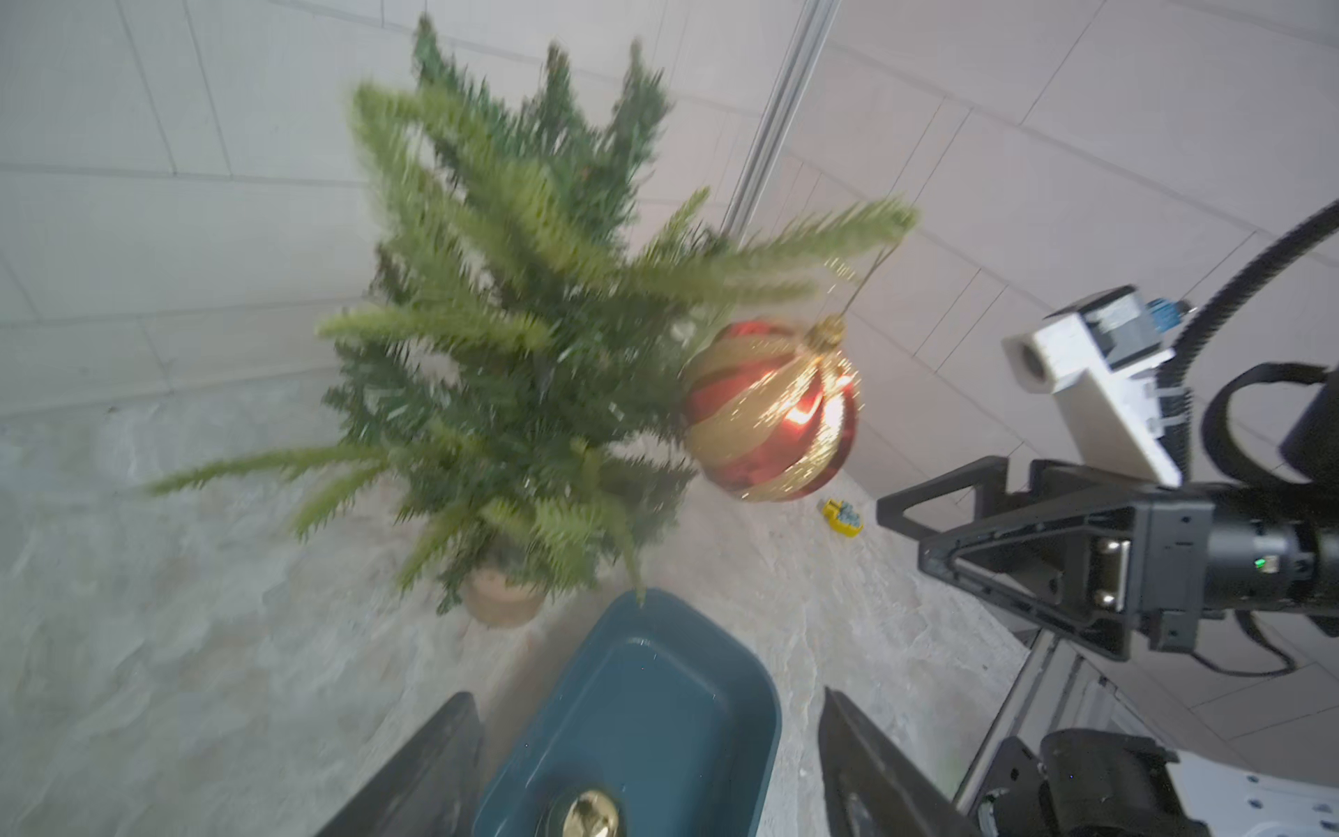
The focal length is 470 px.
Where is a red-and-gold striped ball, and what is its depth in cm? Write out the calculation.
Position in the image: (774, 381)
Edge pixels: (684, 413), (858, 406)
Size in the image = sqrt((858 - 684)**2 + (413 - 406)**2) = 174 px
True size ~ 7.0 cm
Depth = focal length * true size / size in the image = 470 * 7.0 / 174 = 18.9 cm
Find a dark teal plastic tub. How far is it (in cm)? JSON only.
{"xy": [657, 722], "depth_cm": 40.0}
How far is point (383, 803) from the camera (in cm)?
6.4
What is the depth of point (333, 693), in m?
0.35
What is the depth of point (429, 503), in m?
0.25
